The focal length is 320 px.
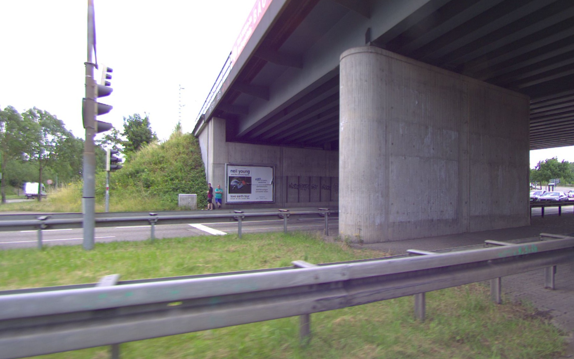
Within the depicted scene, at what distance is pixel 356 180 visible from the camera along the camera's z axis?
8.01 metres

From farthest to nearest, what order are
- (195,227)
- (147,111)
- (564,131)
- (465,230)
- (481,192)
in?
(147,111) > (564,131) > (195,227) > (481,192) > (465,230)

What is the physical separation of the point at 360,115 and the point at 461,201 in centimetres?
460

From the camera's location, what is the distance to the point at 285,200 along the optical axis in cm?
2520

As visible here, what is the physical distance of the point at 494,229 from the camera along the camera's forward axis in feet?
32.6

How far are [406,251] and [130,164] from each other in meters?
24.1

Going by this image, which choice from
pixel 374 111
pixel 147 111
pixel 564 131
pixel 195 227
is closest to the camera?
pixel 374 111

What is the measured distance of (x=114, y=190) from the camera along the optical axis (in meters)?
22.3

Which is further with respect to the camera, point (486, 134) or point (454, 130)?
point (486, 134)

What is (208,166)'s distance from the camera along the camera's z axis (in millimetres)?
23693

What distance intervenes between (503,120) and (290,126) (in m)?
13.0

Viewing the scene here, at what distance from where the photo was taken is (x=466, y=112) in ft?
33.1

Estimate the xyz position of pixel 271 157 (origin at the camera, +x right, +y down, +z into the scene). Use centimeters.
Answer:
(-114, -157, 2464)

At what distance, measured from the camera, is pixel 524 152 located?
11.9 metres

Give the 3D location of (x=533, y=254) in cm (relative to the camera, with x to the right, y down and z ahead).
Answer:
(282, 82, 363)

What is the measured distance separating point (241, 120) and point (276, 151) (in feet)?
12.6

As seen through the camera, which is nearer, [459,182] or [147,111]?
[459,182]

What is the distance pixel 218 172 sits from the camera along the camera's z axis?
22.6 m

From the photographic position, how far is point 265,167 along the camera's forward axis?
2426 cm

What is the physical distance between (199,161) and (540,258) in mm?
25967

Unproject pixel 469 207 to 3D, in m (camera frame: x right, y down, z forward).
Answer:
(5.79, 0.87, 10.11)

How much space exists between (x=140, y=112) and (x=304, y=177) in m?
33.9

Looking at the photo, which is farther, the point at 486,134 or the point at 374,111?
the point at 486,134
